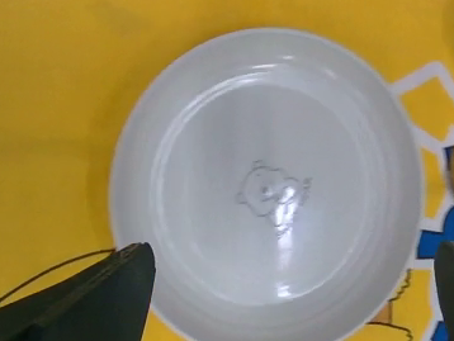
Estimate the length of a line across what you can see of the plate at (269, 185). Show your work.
Actual size: about 19.6 cm
Edge pixels: (189, 52), (348, 335)
Size in the image = sqrt((348 - 189)^2 + (335 - 52)^2) = 325 px
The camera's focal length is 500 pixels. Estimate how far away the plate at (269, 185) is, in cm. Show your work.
Depth = focal length * actual size / size in the image = 500 * 19.6 / 325 = 30.2 cm
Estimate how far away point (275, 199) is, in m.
0.316
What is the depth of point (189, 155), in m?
0.293
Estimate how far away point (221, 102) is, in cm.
29.6
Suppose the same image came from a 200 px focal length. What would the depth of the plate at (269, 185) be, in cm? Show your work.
Depth = focal length * actual size / size in the image = 200 * 19.6 / 325 = 12.1 cm
